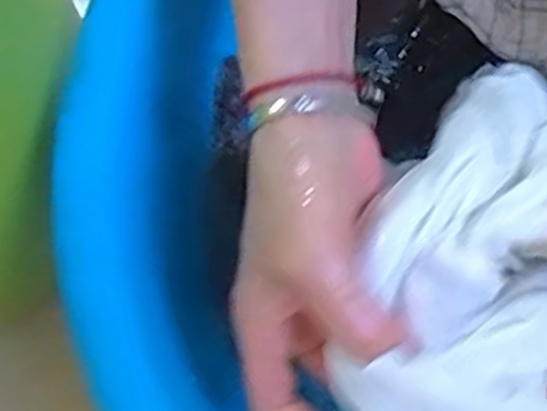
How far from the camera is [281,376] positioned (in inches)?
12.29

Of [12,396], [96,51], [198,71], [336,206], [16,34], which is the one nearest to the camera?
[336,206]

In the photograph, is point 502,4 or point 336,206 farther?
point 502,4

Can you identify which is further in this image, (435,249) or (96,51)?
(96,51)

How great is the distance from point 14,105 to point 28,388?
0.21m

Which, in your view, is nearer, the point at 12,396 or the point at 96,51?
the point at 96,51

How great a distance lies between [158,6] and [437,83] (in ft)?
0.55

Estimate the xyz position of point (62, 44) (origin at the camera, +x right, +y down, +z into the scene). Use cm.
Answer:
(-9.8, -7.5, 36.7)

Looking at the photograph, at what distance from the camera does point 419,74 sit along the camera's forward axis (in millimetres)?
442

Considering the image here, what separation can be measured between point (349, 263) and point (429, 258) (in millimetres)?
34

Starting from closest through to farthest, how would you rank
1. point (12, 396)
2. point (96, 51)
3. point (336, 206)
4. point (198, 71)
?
point (336, 206), point (96, 51), point (198, 71), point (12, 396)

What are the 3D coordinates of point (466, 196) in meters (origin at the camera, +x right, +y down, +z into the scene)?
(0.076, -0.004, 0.298)

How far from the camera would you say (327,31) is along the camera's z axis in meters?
0.30

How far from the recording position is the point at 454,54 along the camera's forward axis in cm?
44.4

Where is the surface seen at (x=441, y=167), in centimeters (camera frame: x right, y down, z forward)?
(6.8, -1.5, 30.9)

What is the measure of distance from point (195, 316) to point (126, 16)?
15.0 centimetres

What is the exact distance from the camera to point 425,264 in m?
0.29

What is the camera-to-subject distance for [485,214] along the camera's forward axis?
11.83 inches

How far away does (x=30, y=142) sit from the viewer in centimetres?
36.5

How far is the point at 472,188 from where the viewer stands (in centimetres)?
30.0

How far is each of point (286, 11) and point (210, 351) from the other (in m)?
0.18

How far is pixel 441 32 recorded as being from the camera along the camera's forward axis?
0.44 m
